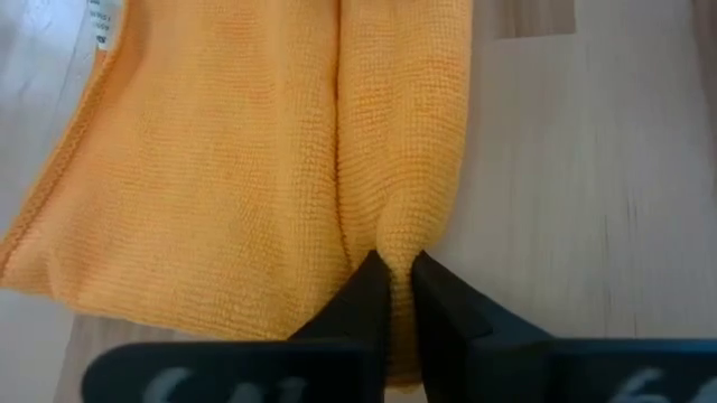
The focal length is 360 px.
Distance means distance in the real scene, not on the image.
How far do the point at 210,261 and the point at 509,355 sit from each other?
3.63 inches

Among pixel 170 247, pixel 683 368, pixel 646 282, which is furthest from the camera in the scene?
pixel 170 247

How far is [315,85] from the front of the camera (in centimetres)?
11.4

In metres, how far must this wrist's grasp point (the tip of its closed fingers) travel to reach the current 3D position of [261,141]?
0.059

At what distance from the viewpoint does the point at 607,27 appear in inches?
4.18

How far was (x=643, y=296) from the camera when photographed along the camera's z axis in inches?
3.59

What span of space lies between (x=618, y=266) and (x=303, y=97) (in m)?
0.101

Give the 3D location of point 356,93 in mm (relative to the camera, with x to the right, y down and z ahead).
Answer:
(-1, -34, 110)

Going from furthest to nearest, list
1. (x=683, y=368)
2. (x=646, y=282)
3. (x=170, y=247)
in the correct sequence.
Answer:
(x=170, y=247) → (x=646, y=282) → (x=683, y=368)

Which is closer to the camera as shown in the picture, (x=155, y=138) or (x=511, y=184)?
(x=511, y=184)

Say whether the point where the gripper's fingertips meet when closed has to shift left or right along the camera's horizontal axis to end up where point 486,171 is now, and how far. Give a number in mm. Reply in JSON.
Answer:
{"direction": "right", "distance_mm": 27}

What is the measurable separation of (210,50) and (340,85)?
55 mm

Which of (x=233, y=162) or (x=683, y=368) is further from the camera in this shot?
(x=233, y=162)

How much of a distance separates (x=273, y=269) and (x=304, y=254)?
0.036ft

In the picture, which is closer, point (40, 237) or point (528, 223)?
point (528, 223)

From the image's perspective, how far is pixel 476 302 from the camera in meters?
0.071

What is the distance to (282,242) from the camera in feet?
0.355

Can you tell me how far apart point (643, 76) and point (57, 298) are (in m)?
0.195

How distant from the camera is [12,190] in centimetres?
14.8

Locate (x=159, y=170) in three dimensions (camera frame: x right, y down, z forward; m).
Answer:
(-0.071, -0.012, 0.126)

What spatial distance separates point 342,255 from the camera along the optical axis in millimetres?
106

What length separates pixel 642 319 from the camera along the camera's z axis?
0.296 feet

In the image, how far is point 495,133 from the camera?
0.358 feet

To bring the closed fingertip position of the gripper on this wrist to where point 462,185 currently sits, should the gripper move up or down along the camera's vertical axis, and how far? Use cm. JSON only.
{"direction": "up", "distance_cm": 2.5}

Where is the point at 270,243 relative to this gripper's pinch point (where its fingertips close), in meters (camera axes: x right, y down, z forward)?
(-0.038, -0.008, 0.000)

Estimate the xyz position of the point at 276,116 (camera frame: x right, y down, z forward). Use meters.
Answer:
(-0.027, -0.028, 0.116)

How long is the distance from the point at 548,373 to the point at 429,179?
0.066 metres
